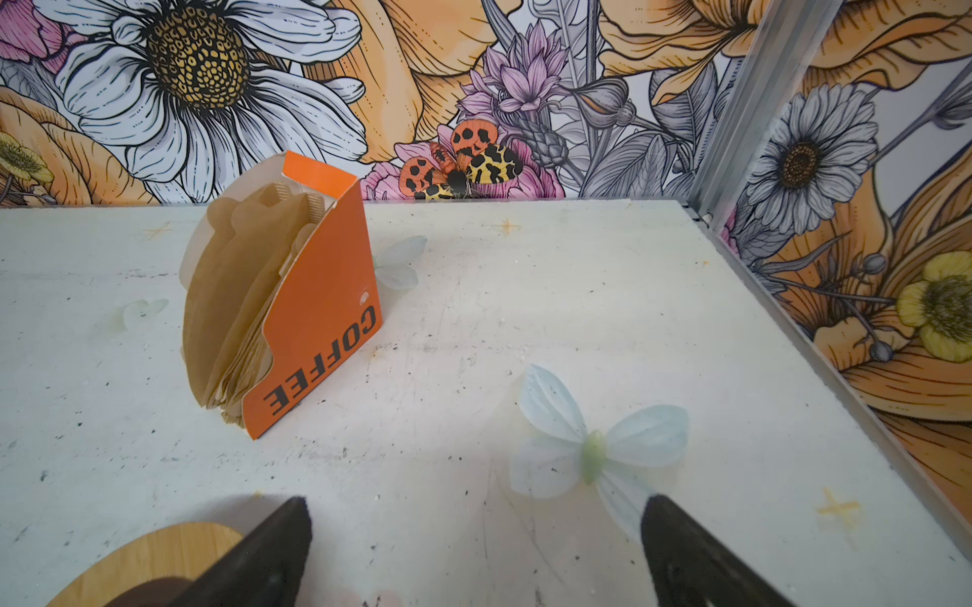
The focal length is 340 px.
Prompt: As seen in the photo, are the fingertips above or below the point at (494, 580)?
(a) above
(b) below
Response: a

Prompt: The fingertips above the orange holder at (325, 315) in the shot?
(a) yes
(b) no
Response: b

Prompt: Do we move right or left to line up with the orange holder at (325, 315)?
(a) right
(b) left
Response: b

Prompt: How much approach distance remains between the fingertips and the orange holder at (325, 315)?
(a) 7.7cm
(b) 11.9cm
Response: b

